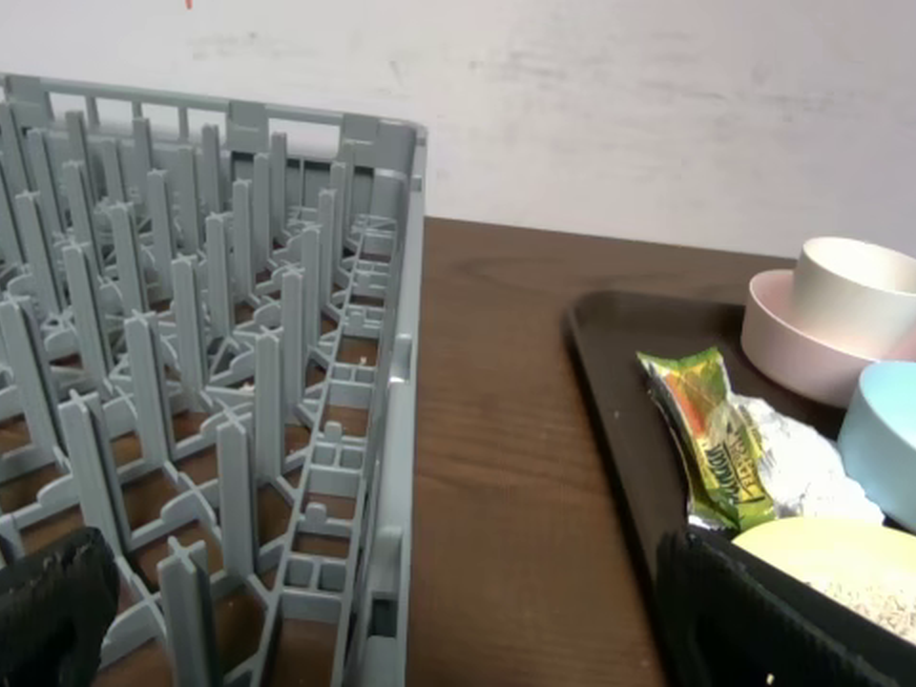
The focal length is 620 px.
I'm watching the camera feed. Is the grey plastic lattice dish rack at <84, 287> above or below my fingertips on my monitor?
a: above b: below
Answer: a
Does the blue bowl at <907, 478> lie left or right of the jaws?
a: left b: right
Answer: b
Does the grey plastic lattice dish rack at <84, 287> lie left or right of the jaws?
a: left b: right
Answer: a
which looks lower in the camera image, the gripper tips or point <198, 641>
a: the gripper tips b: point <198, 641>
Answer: b
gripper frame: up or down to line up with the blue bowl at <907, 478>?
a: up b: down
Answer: b
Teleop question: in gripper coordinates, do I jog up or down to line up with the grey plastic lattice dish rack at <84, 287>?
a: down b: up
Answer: a
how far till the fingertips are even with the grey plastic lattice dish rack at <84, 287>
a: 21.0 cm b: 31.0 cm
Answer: a
